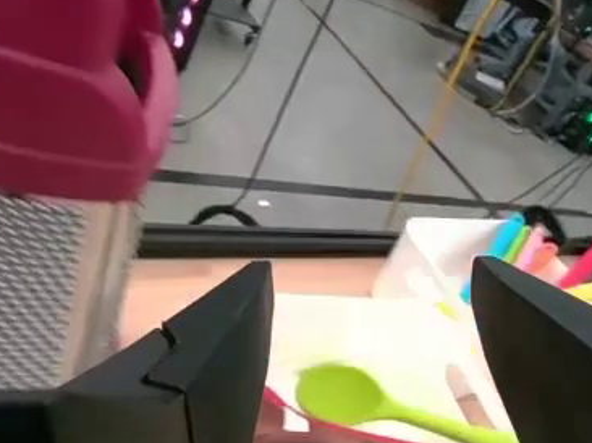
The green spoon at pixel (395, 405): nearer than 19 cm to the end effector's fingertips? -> Nope.
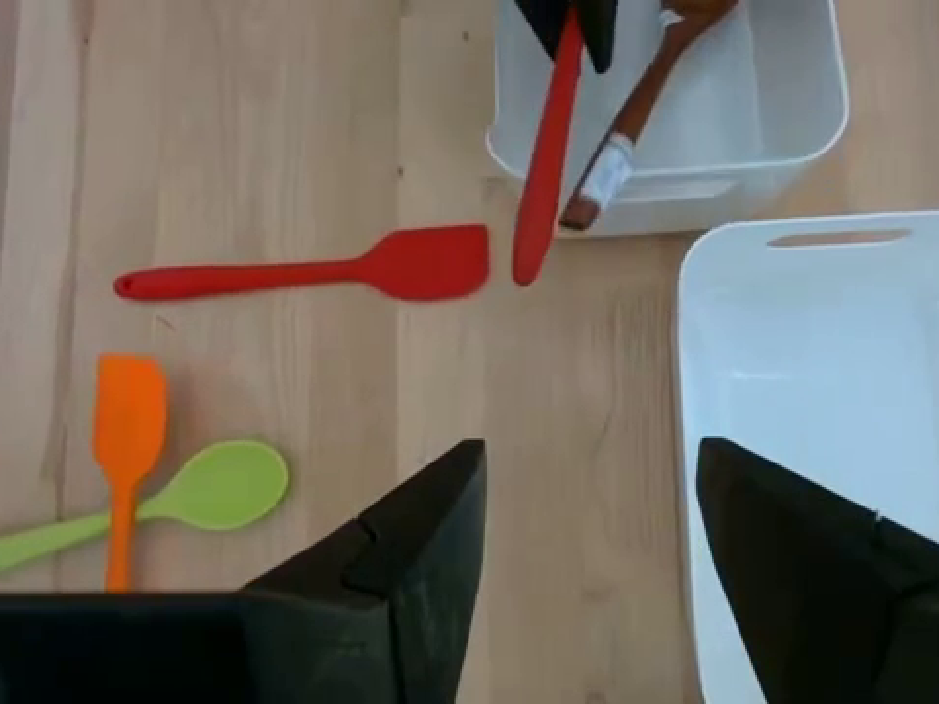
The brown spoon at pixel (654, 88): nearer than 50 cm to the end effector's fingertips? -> Yep.
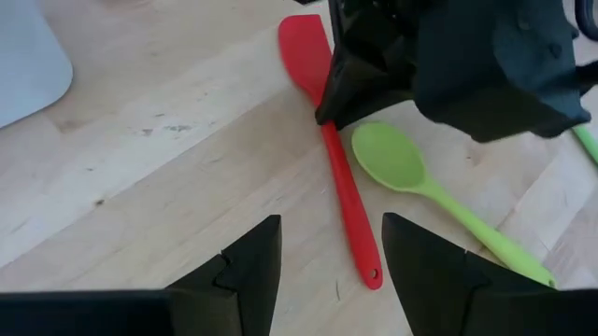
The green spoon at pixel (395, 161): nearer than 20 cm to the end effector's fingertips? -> Yep.
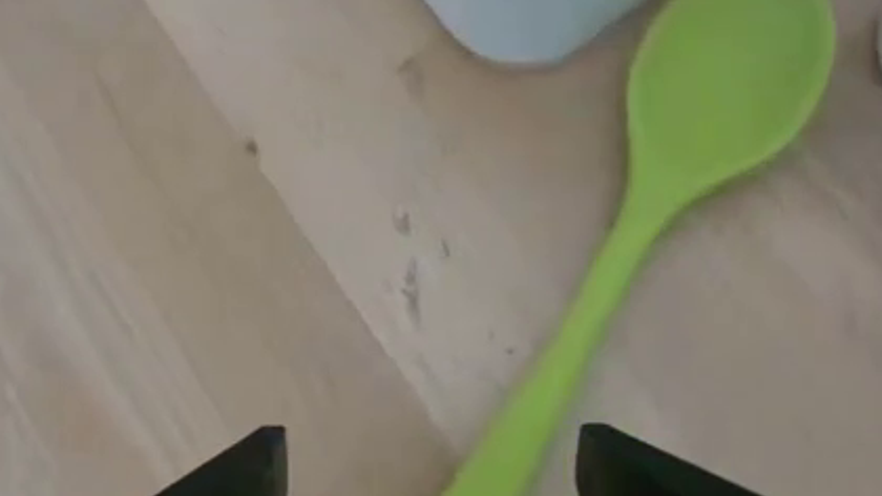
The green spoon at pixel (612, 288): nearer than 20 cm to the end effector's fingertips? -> Yep.
